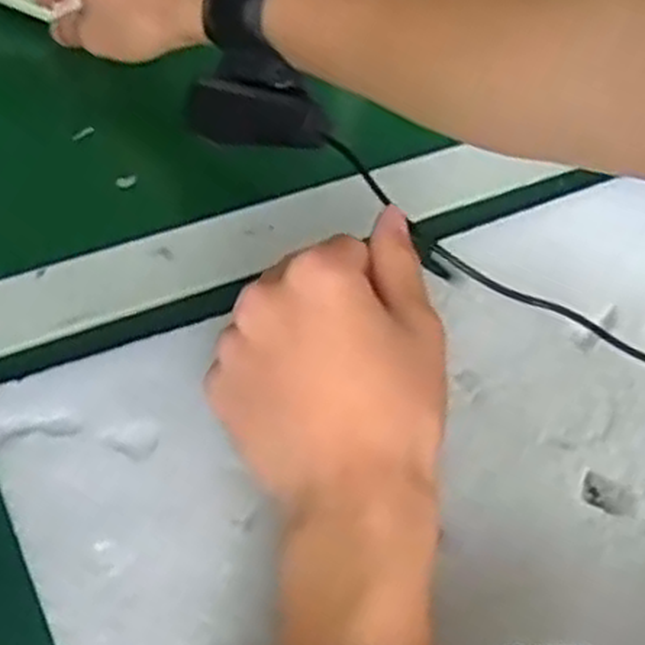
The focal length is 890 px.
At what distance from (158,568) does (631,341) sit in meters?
0.225

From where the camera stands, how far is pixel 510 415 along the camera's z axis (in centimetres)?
37.5

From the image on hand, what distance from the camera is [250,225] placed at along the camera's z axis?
1.431 ft

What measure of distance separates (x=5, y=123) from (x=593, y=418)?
0.432 meters

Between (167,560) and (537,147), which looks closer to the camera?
(167,560)

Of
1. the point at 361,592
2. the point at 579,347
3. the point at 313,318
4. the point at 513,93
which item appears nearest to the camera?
the point at 361,592

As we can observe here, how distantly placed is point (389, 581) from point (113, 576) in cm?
9.9

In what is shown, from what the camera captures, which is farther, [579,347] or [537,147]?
[579,347]

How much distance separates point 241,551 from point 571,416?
15.2cm

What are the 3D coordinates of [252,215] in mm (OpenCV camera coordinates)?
(-35, -53, 439)

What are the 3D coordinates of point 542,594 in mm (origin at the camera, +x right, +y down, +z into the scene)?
(77, 97, 333)

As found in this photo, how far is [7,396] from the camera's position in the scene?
33.6 cm

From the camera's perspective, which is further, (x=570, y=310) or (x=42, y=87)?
(x=42, y=87)

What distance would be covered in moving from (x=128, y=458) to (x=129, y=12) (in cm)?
23.9

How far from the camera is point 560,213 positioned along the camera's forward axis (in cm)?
45.8

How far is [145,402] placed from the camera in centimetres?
34.6

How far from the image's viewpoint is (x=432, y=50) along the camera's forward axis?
365mm

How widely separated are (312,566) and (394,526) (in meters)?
0.028

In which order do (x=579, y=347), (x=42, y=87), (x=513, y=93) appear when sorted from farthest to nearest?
1. (x=42, y=87)
2. (x=579, y=347)
3. (x=513, y=93)

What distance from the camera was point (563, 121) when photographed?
35.3 cm

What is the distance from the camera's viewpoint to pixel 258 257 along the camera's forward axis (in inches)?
16.75

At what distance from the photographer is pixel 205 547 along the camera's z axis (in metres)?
0.317

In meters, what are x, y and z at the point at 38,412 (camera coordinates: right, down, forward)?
(-0.109, 0.035, 0.335)
